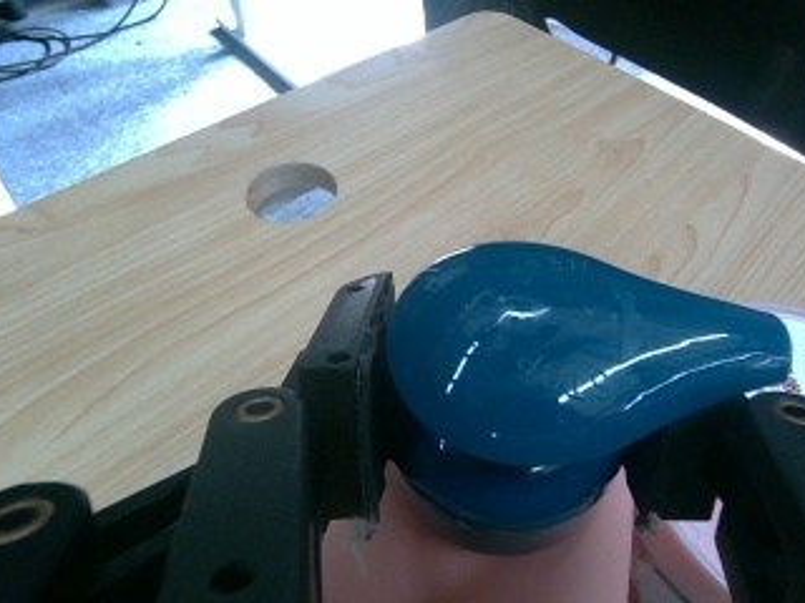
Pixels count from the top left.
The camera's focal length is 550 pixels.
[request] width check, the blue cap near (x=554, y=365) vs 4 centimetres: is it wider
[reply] Yes.
